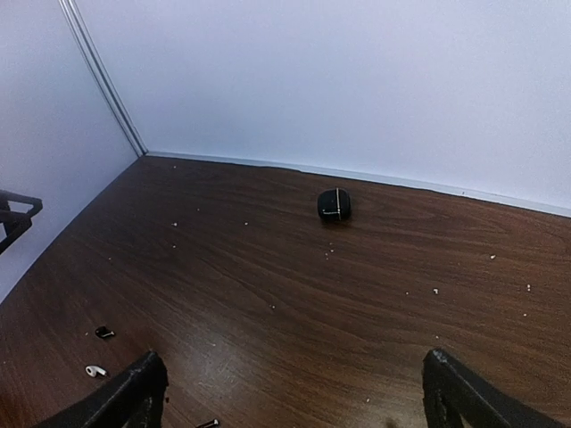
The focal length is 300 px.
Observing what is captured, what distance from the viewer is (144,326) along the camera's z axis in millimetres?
350

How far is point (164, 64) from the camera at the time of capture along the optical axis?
1.771 ft

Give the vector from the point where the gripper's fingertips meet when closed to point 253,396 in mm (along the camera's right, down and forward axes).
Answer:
(-37, 127, 167)

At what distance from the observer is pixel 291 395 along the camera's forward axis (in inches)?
9.96

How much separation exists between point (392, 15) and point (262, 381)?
1.419ft

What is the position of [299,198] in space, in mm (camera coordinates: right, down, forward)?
(14, -21, 462)

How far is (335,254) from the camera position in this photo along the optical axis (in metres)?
0.37

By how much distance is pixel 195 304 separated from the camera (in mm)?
361

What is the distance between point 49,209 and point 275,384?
71.5 cm

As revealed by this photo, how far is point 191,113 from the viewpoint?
605mm

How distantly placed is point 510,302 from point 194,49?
608 millimetres

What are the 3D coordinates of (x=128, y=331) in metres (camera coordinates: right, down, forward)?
(-0.220, 0.162, 0.350)

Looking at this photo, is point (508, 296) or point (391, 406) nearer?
point (391, 406)

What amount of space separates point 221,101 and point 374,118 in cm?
29.1

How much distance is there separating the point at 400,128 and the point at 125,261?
483 mm

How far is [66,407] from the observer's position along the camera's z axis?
0.885 ft

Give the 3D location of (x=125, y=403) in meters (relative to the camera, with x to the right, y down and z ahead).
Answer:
(-0.046, 0.054, 0.064)

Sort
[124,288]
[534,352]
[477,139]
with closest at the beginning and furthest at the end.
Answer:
[534,352], [477,139], [124,288]

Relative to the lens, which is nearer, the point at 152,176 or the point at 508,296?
the point at 508,296

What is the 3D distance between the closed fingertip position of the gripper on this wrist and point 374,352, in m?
0.21

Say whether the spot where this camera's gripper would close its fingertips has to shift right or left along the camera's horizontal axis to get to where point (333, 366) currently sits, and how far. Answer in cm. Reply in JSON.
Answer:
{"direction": "right", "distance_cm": 4.0}

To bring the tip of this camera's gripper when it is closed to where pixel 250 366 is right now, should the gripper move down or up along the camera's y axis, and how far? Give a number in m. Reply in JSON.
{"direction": "down", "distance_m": 0.105}

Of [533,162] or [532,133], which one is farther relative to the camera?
[533,162]

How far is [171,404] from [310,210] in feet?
1.03

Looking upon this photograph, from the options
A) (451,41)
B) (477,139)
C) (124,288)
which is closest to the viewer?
(451,41)

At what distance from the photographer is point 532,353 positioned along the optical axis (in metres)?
0.21

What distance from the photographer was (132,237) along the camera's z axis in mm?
501
